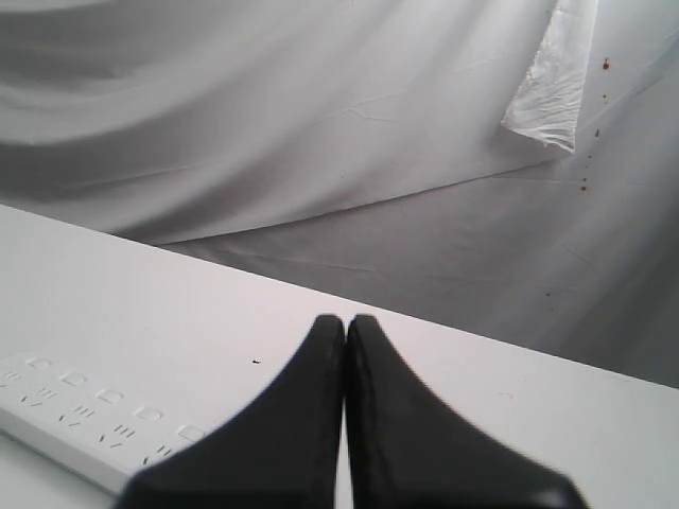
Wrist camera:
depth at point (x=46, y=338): 55.8 cm
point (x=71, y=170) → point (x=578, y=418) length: 141.4 cm
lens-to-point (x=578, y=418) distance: 55.1 cm
